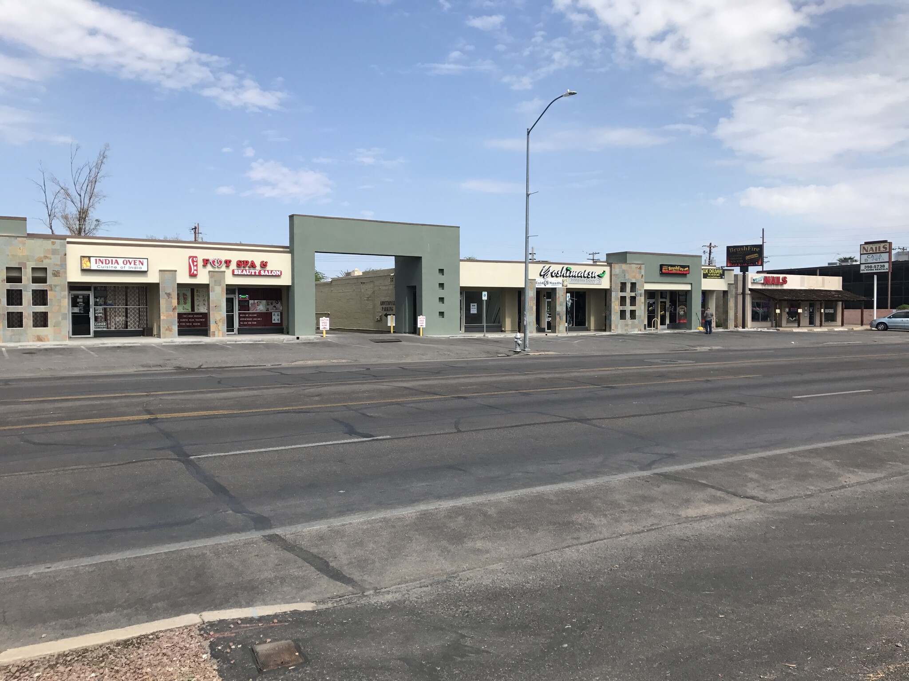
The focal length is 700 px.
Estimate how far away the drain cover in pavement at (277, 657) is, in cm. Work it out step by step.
Edge pixels: (255, 661), (300, 653)
Physical size ≈ 26.3 cm
Size in the image = √((300 - 255)² + (661 - 653)²) = 46 px
Depth = focal length · physical size / size in the image = 700 · 26.3 / 46 = 400.2 cm
